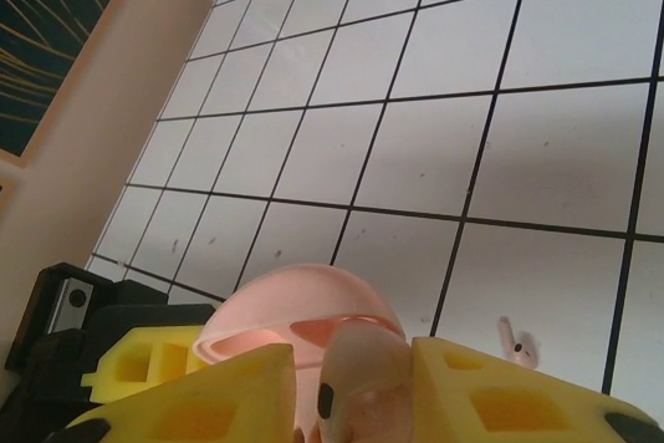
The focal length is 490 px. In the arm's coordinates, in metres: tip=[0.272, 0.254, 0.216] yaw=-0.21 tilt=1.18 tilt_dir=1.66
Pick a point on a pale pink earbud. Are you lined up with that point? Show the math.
Pale pink earbud: at (366, 387)
Going straight down, the gripper lands at: (351, 368)
Error right in the image: about 0.005 m
Error up in the image: about -0.005 m
Image right, in the arm's axes = (cos(yaw), sin(yaw)) = (cos(-0.21), sin(-0.21)) = (0.978, -0.208)
Image up, in the arm's axes = (-sin(yaw), cos(yaw)) = (0.208, 0.978)
Move = error right * image right + error up * image up = 0.005 * (0.978, -0.208) + (-0.005) * (0.208, 0.978) = (0.004, -0.006) m
New position = tip + move = (0.272, 0.254) + (0.004, -0.006) = (0.276, 0.248) m
Length of the move = sqrt(0.004^2 + (-0.006)^2) = 0.007 m
Lined up (within 0.02 m)? 0.007 < 0.02, so yes
